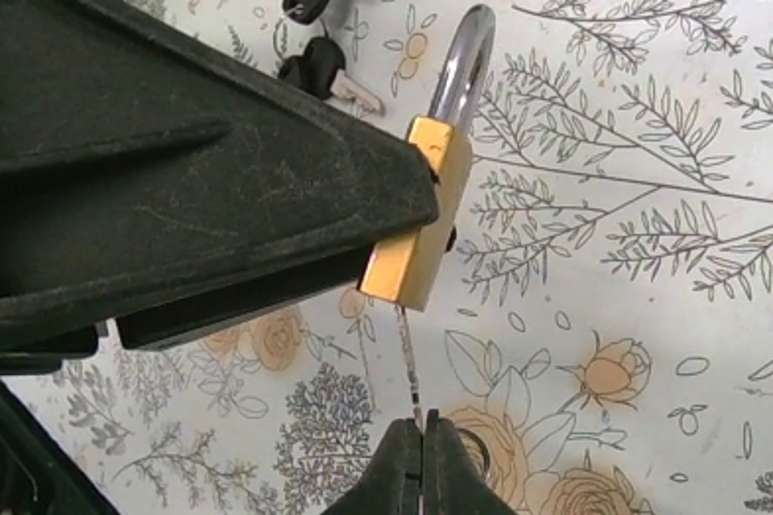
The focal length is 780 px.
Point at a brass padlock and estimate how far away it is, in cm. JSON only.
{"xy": [402, 270], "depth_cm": 12.8}
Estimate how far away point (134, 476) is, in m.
0.357
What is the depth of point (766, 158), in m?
0.183
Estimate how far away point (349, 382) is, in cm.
27.0
